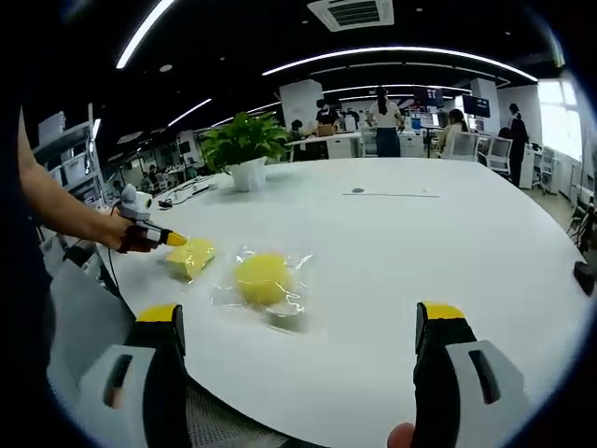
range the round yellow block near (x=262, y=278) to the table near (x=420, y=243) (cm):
27
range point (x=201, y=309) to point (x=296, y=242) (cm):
22
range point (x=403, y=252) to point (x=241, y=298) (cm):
27
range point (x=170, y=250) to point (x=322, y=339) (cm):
46
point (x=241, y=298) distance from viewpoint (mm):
268
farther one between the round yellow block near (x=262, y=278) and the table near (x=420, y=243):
table
